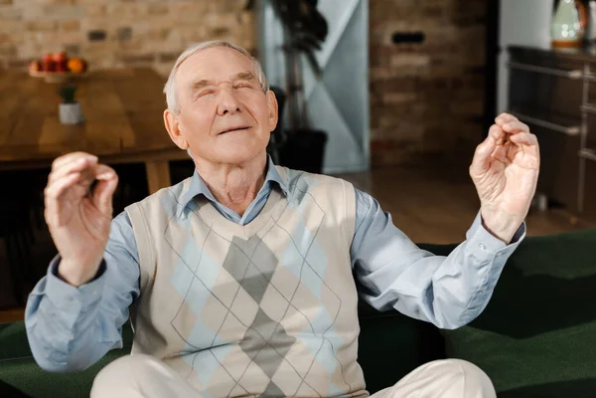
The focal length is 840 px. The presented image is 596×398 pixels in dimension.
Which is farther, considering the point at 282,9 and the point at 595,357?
the point at 282,9

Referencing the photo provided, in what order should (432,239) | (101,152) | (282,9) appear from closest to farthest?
(101,152) < (432,239) < (282,9)

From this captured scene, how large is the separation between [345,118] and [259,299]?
15.3 feet

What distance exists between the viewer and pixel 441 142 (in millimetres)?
6578

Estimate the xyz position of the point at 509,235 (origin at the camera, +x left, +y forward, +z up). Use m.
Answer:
(-0.36, 1.44, -0.06)

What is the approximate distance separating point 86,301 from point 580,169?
3.72 metres

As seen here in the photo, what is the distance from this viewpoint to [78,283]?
1.32 m

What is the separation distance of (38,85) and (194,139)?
131 inches

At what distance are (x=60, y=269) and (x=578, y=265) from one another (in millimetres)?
1304

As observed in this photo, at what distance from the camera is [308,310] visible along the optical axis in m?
1.62

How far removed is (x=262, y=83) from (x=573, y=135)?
326 centimetres

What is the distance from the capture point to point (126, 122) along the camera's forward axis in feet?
11.1

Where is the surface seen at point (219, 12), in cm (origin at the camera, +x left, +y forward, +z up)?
(58, 620, 137)

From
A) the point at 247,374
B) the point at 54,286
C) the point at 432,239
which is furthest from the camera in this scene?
the point at 432,239

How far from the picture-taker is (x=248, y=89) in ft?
5.49

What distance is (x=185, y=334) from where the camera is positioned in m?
1.58

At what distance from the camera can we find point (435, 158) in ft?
21.5

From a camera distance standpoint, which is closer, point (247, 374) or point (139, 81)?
point (247, 374)

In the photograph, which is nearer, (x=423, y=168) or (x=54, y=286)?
(x=54, y=286)

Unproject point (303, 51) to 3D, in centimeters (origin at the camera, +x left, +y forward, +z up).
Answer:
(-4, 598, 104)

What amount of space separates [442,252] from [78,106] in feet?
6.17

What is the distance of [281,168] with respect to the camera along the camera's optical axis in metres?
1.74

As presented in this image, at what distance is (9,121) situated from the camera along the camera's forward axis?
3.43 m
